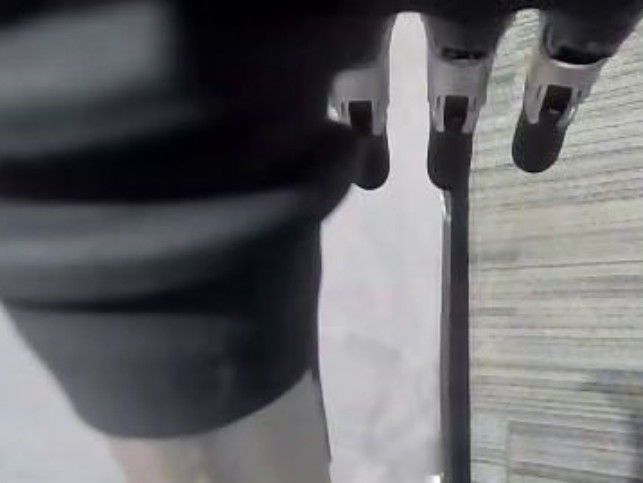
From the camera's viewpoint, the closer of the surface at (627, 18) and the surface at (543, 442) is the surface at (627, 18).
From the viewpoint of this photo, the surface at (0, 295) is 53 mm away.
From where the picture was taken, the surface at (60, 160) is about 45 mm away.
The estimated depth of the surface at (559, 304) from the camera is 611 mm.
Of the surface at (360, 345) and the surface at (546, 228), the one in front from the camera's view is the surface at (360, 345).
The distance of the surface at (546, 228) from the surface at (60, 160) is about 666 mm.
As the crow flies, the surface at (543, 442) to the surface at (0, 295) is 653 mm.
